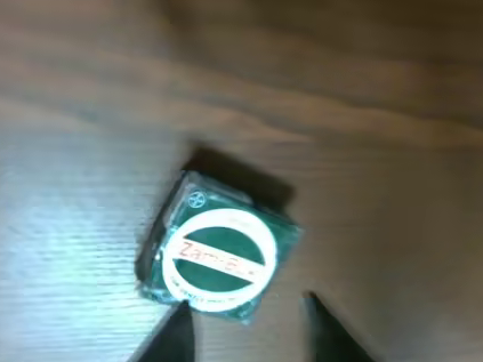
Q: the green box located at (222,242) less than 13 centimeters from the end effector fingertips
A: yes
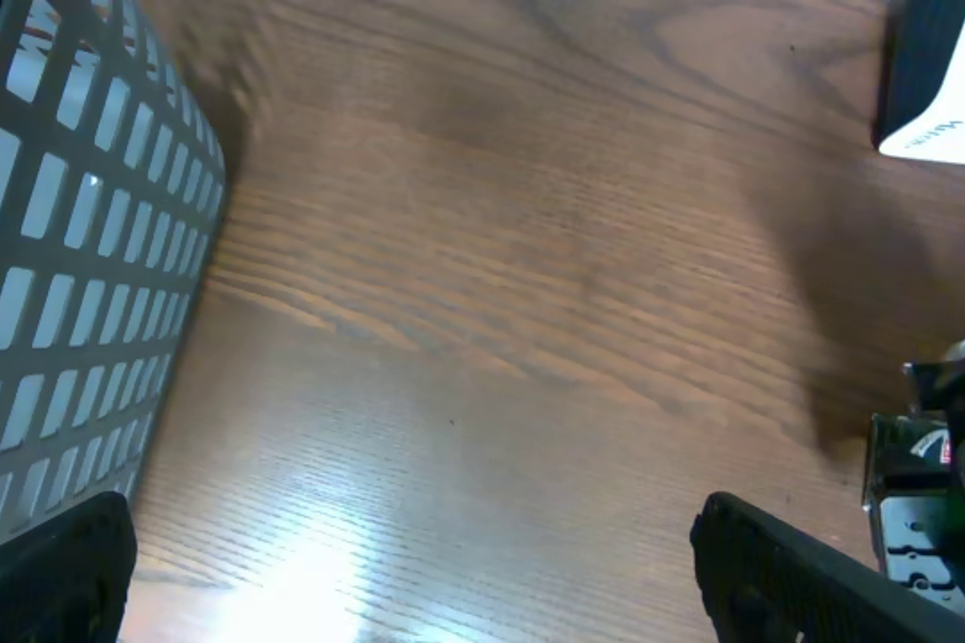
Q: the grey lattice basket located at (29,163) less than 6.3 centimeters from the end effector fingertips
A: no
